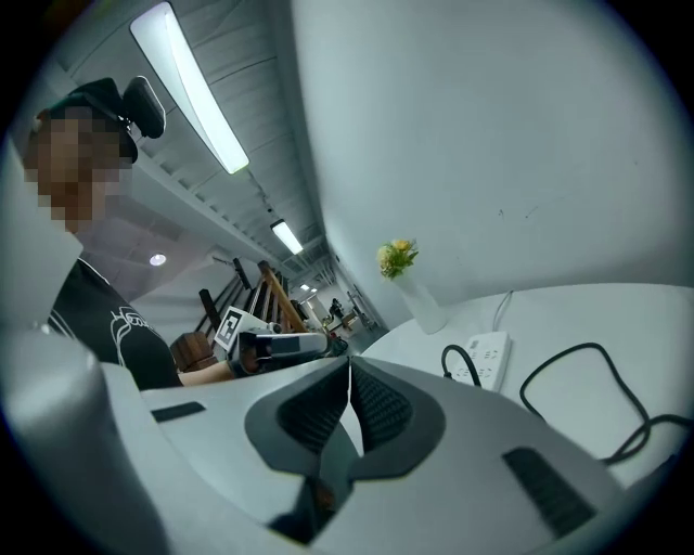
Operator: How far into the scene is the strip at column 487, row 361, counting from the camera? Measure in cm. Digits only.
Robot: 22.5
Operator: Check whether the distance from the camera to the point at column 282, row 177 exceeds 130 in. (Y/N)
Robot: N.
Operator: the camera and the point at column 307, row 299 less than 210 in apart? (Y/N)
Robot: Y.
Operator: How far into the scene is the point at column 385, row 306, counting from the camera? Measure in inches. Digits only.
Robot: 84.7
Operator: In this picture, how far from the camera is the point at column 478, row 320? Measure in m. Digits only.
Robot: 0.387
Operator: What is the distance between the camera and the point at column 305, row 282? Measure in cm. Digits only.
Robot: 408.2
